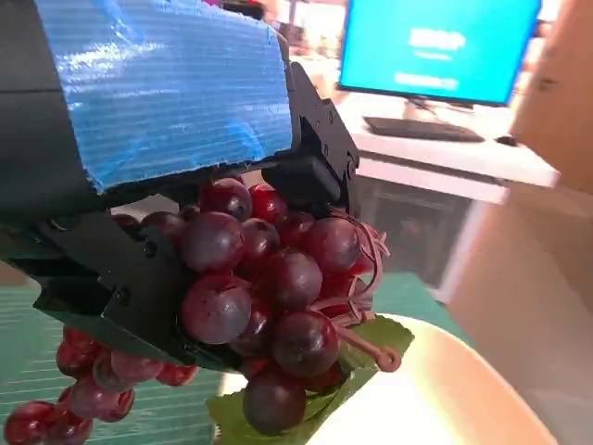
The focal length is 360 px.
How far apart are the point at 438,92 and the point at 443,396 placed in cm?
113.8

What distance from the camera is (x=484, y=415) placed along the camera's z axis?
29.6 cm

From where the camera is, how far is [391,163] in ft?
3.848

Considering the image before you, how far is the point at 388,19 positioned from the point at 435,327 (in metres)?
1.099

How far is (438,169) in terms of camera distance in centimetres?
116.4

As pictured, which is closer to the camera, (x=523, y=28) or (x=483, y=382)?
(x=483, y=382)

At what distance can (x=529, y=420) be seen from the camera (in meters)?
0.269

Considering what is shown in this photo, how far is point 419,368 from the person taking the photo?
343 mm

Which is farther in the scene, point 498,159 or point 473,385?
point 498,159

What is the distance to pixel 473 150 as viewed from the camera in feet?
3.866

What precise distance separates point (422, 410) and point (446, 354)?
5.3 centimetres

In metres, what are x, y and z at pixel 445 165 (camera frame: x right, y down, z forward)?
(0.473, -0.187, 1.142)

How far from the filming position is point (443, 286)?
1693 millimetres

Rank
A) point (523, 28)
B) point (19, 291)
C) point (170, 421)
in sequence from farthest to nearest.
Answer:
point (523, 28), point (19, 291), point (170, 421)

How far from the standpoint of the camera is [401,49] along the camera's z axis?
117.1 centimetres

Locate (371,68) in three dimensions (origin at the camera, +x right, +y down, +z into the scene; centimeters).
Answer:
(25.4, -52.4, 121.0)

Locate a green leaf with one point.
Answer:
[310,399]

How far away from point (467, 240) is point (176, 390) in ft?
5.023
